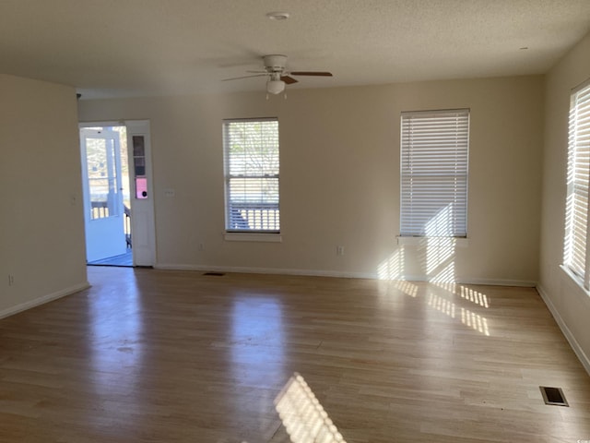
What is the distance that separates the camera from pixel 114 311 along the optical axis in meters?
5.14

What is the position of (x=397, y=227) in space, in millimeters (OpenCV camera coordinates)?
(1369, 80, 6270)

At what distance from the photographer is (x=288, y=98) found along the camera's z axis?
650 centimetres

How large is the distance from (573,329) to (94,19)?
14.5 feet

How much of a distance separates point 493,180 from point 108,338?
474 centimetres

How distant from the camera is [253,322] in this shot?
468 cm

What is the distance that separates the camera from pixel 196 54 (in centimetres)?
437

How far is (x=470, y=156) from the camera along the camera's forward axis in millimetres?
5922

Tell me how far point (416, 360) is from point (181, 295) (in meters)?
3.11

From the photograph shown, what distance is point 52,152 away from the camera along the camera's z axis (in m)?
5.56

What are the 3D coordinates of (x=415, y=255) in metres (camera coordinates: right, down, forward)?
(1.59, 0.45, 6.23)

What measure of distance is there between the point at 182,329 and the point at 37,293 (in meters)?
2.08

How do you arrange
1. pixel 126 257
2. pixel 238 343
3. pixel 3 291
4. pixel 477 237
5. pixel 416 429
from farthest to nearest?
pixel 126 257
pixel 477 237
pixel 3 291
pixel 238 343
pixel 416 429

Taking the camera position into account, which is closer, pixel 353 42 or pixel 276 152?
pixel 353 42

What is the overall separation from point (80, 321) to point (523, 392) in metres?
4.05

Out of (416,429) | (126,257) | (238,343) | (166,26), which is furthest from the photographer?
(126,257)

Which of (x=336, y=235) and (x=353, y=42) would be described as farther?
(x=336, y=235)

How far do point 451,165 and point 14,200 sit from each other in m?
5.16

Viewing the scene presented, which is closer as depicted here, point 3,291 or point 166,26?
point 166,26

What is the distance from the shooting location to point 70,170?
5.85 m

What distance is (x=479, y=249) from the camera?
6.00 m

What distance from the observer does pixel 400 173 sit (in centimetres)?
620

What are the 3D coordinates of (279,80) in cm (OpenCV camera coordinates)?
(-15, -138, 463)
